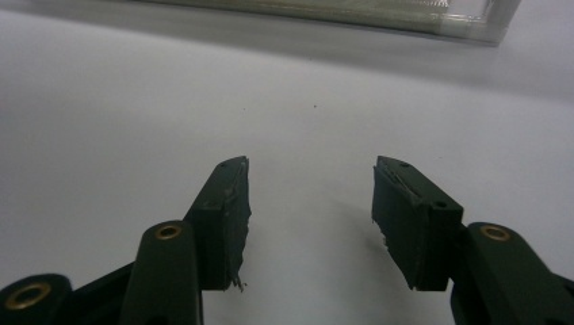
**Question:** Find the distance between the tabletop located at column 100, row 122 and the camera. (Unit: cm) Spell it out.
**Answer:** eighteen centimetres

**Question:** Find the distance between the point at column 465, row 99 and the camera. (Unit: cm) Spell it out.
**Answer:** fifteen centimetres

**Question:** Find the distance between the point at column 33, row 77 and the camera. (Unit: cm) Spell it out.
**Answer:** twenty-two centimetres

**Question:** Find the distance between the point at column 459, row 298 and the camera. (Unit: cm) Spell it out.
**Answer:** seven centimetres

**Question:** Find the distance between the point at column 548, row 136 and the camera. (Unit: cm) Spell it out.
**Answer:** thirteen centimetres

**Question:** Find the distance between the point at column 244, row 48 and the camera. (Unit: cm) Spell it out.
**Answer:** twenty centimetres

